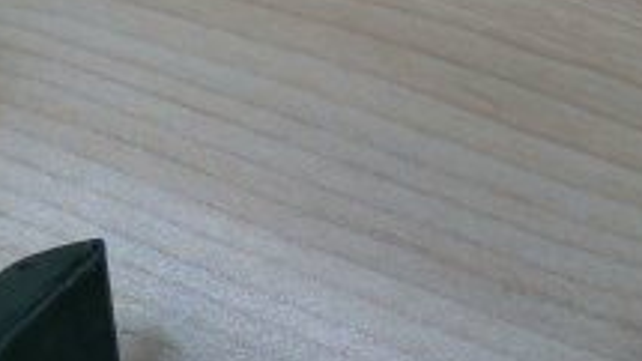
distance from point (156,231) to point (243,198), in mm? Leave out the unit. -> 15
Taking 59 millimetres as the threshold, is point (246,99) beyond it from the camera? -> Yes.
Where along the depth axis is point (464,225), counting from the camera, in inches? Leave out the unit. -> 4.2
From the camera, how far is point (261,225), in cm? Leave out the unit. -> 11.0
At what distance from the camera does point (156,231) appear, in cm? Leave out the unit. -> 11.0
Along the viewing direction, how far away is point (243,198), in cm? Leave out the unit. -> 11.2
